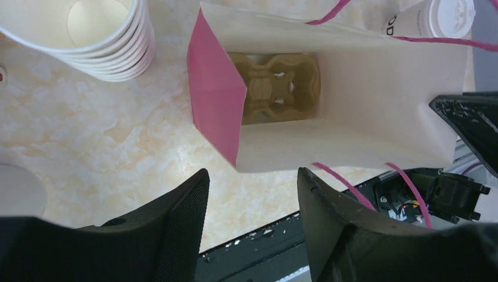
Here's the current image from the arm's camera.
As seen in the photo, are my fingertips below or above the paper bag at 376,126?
In the photo, the fingertips are below the paper bag at 376,126.
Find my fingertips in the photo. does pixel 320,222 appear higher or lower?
Pixel 320,222 is lower in the photo.
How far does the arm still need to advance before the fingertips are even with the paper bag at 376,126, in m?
The paper bag at 376,126 is 0.123 m ahead.
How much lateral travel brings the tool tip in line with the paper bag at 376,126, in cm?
It's 14.4 cm to the right.
